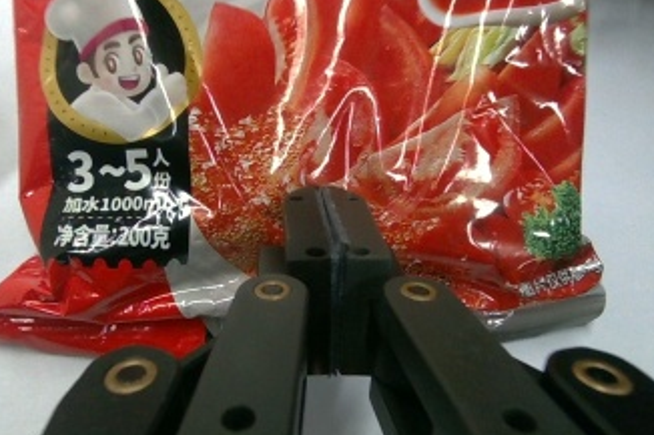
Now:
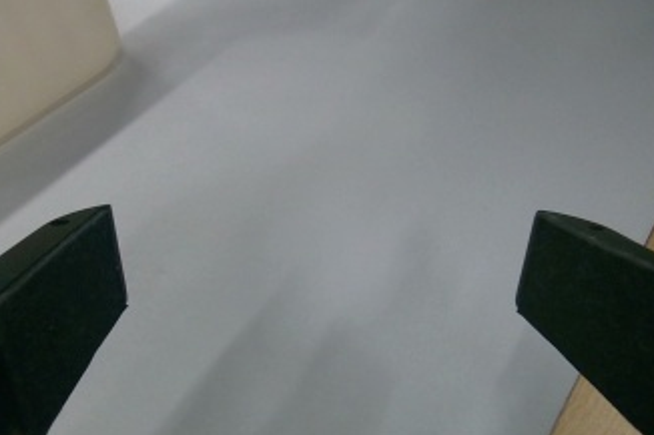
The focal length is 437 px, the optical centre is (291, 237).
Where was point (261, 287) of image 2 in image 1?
out of view
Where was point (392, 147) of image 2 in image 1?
hidden
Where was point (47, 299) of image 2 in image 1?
on the gripper
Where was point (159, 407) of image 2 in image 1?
out of view
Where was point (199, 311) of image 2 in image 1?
out of view
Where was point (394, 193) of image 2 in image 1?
hidden
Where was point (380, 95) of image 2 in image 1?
hidden
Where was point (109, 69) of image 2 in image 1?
out of view
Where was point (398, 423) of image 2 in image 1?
out of view
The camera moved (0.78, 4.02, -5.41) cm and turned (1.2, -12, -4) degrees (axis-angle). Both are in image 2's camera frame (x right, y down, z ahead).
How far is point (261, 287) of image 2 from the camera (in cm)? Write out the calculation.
Match in image 1: out of view, so can't triangulate
Depth by eye ~ 14.8 cm
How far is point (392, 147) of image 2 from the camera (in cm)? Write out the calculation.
Match in image 1: hidden, so can't triangulate
Depth by eye ~ 17.8 cm
